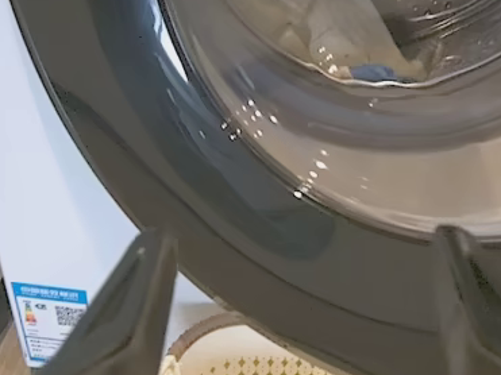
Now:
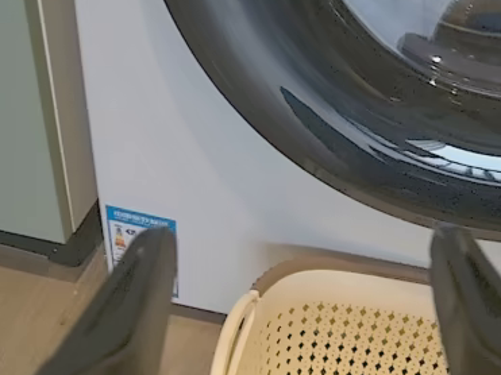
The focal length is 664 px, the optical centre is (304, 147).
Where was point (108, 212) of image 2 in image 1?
[15, 289]
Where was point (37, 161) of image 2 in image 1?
out of view
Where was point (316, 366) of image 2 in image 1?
out of view
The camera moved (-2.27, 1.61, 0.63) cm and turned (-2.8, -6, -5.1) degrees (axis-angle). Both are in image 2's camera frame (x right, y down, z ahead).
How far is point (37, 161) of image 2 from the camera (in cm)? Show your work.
Match in image 1: out of view, so can't triangulate
Depth by eye ≈ 58.3 cm
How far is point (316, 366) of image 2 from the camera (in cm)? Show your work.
Match in image 1: out of view, so can't triangulate
Depth by eye ≈ 62.0 cm
